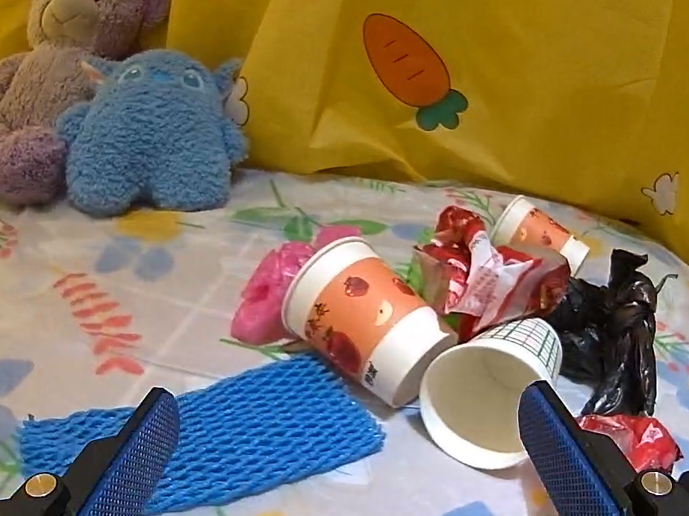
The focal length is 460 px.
Find the depth of the paper cup @ (348, 305). [inches] Number only.
9.2
What does the paper cup @ (348, 305) measure lengthwise (inches)? Number only.
3.3
width of the paper cup @ (348, 305) (inches)? Number only.
2.3
